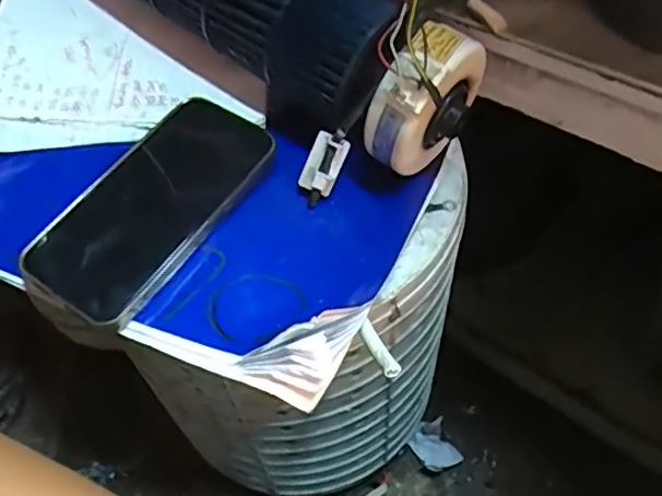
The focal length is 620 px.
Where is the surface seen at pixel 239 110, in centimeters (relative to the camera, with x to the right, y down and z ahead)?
(-6.2, -9.3, 42.2)

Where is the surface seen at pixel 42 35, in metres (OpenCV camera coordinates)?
(-0.217, -0.159, 0.465)

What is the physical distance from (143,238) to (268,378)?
0.399 feet

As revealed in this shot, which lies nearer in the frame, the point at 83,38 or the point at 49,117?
the point at 49,117

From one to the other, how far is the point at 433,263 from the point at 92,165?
0.22m

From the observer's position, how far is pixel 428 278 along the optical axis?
381 millimetres

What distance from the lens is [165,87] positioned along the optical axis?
0.46 m

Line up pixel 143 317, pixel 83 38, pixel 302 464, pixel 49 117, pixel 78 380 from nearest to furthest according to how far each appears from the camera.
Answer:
1. pixel 143 317
2. pixel 49 117
3. pixel 83 38
4. pixel 302 464
5. pixel 78 380

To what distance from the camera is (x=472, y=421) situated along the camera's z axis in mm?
678

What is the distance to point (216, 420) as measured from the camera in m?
0.45

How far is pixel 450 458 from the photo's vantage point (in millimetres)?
650

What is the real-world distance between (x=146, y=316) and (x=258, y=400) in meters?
0.10

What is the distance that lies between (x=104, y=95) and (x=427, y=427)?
1.484 feet

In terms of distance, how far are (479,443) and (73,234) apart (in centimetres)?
48.3

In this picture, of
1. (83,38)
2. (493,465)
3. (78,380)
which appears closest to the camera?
(83,38)

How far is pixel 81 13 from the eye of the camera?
48.0cm

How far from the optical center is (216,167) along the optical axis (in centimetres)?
39.7

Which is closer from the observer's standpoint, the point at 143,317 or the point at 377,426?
the point at 143,317

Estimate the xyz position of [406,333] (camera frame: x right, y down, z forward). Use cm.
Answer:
(5.1, 5.7, 41.2)

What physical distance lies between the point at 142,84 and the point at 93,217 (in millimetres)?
125

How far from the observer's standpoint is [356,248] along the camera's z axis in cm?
36.3

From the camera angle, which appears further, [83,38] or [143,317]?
[83,38]

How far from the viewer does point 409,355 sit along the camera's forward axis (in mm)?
448
